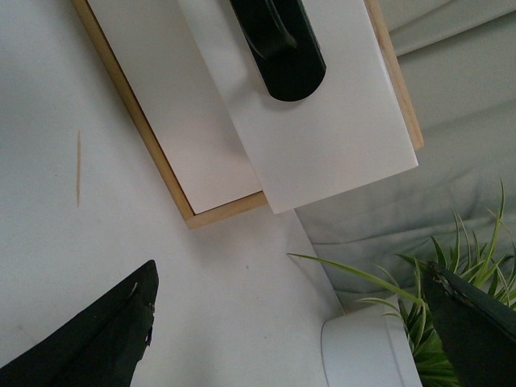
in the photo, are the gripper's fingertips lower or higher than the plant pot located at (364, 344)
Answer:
higher
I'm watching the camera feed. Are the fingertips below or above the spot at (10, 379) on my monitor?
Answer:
above
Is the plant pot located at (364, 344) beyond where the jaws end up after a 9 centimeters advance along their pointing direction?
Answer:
yep
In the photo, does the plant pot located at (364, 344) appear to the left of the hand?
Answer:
nope
